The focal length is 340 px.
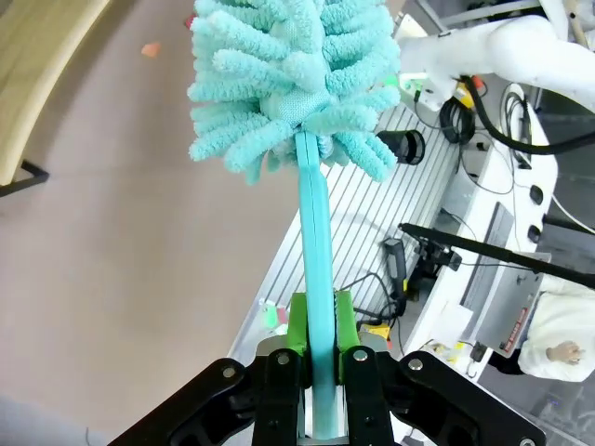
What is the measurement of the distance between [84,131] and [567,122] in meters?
3.425

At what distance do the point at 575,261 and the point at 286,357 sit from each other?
2.799 metres

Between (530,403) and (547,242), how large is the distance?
4.243ft

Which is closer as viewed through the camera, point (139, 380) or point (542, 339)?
point (139, 380)

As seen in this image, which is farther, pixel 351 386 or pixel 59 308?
pixel 59 308

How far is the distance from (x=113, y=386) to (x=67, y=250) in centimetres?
24.3

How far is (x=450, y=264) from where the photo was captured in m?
0.847

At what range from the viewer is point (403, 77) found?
2.490ft

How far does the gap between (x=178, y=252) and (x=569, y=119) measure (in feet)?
10.958

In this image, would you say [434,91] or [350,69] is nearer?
[350,69]

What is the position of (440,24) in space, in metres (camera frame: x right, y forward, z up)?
(0.973, 1.886, 1.405)

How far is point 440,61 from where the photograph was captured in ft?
2.173

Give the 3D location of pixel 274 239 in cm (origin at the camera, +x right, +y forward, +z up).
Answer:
(-4.0, 55.6, -1.8)

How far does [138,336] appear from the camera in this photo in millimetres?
474

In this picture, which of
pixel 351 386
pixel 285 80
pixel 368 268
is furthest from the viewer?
pixel 368 268

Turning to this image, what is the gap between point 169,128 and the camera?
44.1 centimetres

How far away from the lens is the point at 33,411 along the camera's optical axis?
1.287 ft

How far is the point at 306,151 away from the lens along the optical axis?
0.122 metres

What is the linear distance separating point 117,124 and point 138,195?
0.106m

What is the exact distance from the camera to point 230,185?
1.649 ft

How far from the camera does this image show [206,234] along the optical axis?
50.0cm

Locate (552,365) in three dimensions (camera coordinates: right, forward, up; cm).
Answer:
(108.9, 106.7, -58.9)

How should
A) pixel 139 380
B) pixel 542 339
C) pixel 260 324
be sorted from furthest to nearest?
pixel 542 339
pixel 260 324
pixel 139 380
